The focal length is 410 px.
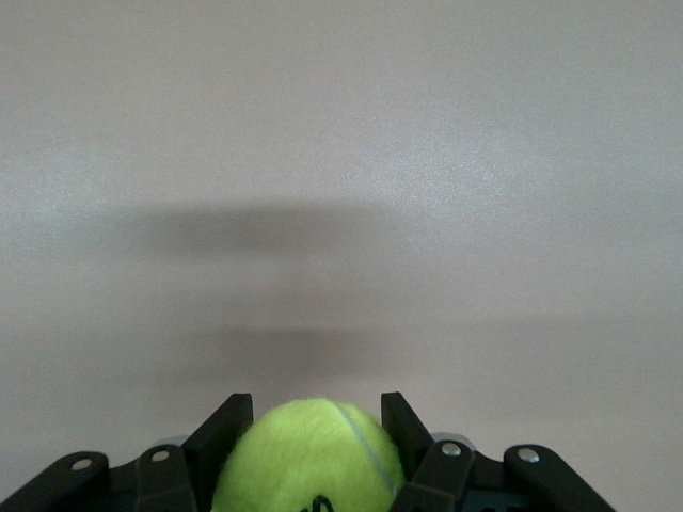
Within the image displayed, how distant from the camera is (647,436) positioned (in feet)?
0.852

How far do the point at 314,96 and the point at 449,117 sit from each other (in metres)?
0.079

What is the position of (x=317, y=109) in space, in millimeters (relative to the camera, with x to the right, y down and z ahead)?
(-15, -86, 238)

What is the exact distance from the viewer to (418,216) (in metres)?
0.245

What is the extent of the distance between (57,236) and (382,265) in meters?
0.200

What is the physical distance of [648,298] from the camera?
248mm

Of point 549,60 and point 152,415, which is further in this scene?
point 152,415

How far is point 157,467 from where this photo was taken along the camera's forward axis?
0.334 feet

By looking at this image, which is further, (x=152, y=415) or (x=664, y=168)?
(x=152, y=415)

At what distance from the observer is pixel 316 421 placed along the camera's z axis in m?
0.121

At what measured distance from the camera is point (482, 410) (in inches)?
10.25

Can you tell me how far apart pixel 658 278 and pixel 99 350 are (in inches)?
13.73

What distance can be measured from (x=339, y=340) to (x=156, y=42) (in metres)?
0.206

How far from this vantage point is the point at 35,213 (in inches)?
9.82

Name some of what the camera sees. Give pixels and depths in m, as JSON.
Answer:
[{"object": "ball", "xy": [310, 457], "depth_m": 0.112}]

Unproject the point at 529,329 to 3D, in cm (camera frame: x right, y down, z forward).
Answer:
(11.4, 4.4, 25.2)

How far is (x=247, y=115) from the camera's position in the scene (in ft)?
0.785
